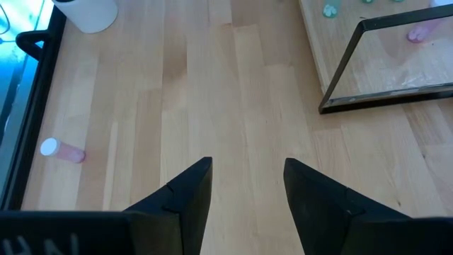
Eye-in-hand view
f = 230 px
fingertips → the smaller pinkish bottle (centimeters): 34.9
